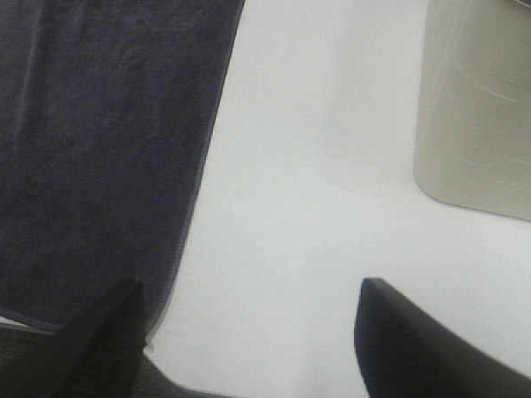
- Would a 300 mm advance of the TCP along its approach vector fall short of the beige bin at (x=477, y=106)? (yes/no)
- no
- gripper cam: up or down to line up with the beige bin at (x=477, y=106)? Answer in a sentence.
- The gripper, to aim squarely at the beige bin at (x=477, y=106), must move in the image up.
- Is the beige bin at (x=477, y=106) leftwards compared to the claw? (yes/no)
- no
